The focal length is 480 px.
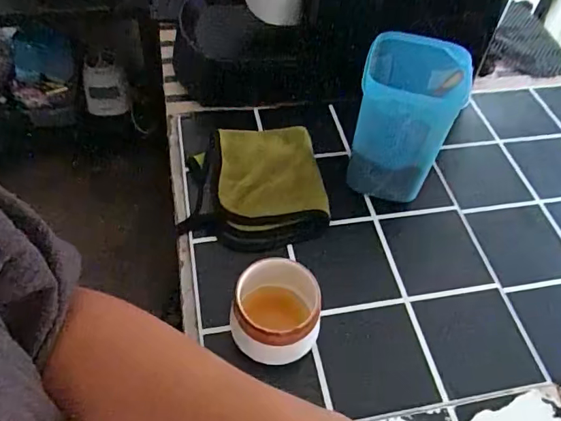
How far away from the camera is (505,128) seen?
25.30 inches

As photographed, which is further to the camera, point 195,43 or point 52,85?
point 52,85

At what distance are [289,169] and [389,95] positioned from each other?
138 millimetres

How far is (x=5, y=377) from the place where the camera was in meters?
0.227

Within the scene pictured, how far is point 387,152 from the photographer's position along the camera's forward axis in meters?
0.508

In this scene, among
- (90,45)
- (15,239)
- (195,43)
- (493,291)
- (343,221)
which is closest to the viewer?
(15,239)

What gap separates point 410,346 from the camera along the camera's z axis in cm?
44.9

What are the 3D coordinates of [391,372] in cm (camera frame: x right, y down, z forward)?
(10.4, 15.1, 44.6)

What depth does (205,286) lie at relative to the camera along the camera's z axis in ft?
1.526

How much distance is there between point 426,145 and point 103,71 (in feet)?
4.861

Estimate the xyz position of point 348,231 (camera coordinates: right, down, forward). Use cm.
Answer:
(7.2, 2.3, 51.2)

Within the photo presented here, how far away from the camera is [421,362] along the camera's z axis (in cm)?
44.5

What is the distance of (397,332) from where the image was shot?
0.453 meters

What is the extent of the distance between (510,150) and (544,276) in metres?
0.190

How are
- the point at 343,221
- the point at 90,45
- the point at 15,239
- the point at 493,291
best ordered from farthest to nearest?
the point at 90,45 → the point at 343,221 → the point at 493,291 → the point at 15,239

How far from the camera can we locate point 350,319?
456mm

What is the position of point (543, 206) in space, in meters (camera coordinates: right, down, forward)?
(0.301, -0.004, 0.547)

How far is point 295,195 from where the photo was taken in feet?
1.679

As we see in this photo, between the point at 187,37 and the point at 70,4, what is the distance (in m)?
1.079

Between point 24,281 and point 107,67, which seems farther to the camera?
point 107,67

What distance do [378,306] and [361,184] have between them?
0.146m

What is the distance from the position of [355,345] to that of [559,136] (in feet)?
1.338

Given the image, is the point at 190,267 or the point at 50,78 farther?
the point at 50,78
